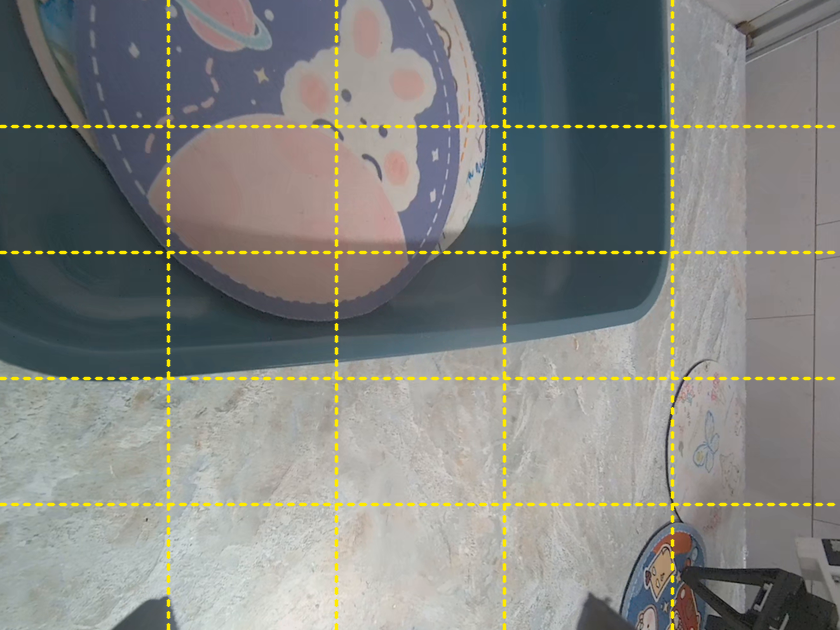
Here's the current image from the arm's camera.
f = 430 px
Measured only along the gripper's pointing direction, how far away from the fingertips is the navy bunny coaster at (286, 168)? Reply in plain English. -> Moving straight along its axis, the tool tip reaches the level of the navy bunny coaster at (286, 168) after 5.7 in.
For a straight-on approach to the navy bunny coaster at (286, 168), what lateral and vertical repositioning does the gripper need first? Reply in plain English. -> The horizontal and vertical correction to target the navy bunny coaster at (286, 168) is 1.7 in left and 2.9 in up.
